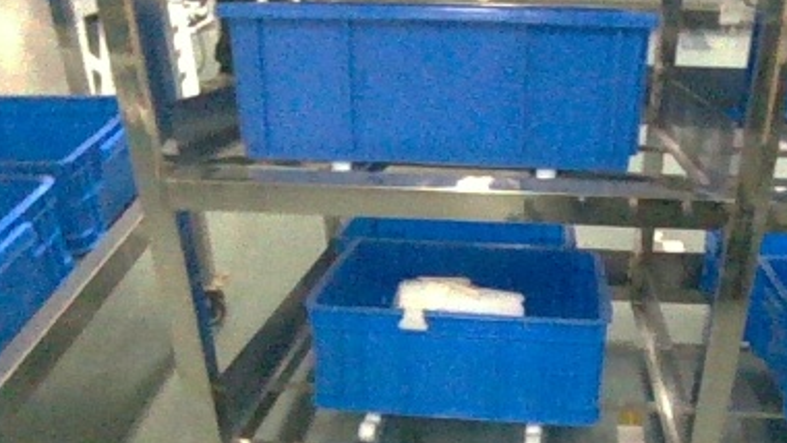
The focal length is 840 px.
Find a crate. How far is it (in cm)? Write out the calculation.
Pixel: (477, 367)
Edge pixels: (312, 324), (604, 339)
Apparent size = sqrt((604 - 312)^2 + (339 - 324)^2) = 292 px
Actual size ≈ 40.1 cm
Depth = focal length * actual size / apparent size = 840 * 40.1 / 292 = 115.4 cm
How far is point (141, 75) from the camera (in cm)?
86.2
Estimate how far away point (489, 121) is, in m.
0.927
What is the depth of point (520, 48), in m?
0.893
